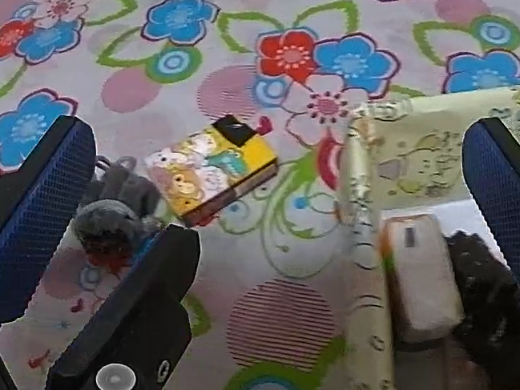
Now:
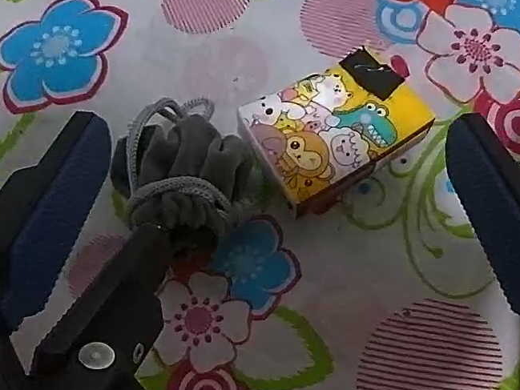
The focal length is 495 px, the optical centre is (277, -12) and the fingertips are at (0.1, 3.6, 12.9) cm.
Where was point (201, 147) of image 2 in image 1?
[119, 183]
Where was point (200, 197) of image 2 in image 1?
[115, 211]
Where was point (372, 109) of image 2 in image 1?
[231, 153]
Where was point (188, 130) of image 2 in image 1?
[112, 172]
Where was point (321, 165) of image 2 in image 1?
[195, 190]
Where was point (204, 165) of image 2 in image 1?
[120, 193]
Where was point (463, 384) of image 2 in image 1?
[304, 338]
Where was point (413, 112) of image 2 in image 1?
[261, 154]
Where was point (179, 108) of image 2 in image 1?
[109, 162]
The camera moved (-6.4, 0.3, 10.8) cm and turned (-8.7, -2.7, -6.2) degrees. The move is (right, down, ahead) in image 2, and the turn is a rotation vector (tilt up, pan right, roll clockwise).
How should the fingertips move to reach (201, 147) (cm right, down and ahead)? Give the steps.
Match in image 1: (119, 183)
Lens distortion: too large to triangulate
Depth by eye: about 19.0 cm
Right of the camera: about -3.0 cm
Down from the camera: about 6.4 cm
From the fingertips = (right, down, depth) - fingertips = (-3.0, 6.4, 19.0) - (0.1, 3.6, 12.9) = (-3.1, 2.8, 6.1) cm
If I closed now, would that point be between the fingertips? no
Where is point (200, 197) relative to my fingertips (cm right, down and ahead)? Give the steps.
Match in image 1: (115, 211)
Lens distortion: too large to triangulate
Depth by eye: about 16.6 cm
Right of the camera: about -2.8 cm
Down from the camera: about 7.6 cm
From the fingertips = (right, down, depth) - fingertips = (-2.8, 7.6, 16.6) - (0.1, 3.6, 12.9) = (-2.9, 4.0, 3.7) cm
If I closed now, would that point be between the fingertips? no
